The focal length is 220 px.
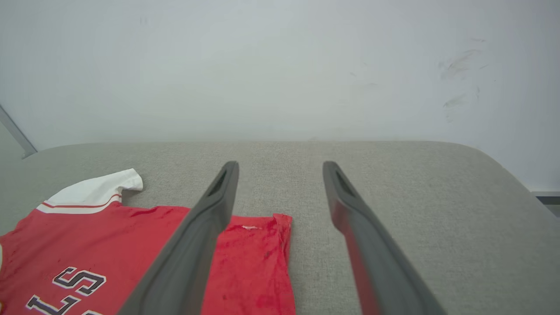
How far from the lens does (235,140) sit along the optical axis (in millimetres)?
659

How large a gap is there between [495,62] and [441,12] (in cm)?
17.8

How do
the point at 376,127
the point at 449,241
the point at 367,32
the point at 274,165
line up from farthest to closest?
the point at 376,127 → the point at 367,32 → the point at 274,165 → the point at 449,241

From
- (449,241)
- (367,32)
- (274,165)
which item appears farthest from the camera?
(367,32)

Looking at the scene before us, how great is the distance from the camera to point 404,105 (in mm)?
541

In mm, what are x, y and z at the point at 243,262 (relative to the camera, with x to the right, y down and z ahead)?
(-39, 118, 234)

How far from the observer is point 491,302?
0.19 meters

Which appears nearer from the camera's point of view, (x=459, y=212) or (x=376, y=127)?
(x=459, y=212)

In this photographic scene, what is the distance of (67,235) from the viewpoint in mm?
285

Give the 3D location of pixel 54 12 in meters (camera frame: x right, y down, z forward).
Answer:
(-0.589, -0.372, 0.514)

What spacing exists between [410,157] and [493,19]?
0.36m

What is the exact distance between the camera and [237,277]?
0.22 m

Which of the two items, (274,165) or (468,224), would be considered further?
(274,165)

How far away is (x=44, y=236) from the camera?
28.4 cm

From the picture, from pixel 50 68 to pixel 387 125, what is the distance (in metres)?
1.00

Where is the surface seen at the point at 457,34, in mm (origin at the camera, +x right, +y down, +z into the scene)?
(384, -261, 442)

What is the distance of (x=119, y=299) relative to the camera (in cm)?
21.5

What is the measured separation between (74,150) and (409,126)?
34.64 inches

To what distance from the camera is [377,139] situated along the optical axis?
60.3cm

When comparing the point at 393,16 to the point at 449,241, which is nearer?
the point at 449,241

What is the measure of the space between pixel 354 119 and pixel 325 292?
18.29 inches

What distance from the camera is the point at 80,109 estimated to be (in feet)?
2.21

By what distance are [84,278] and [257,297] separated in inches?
8.14
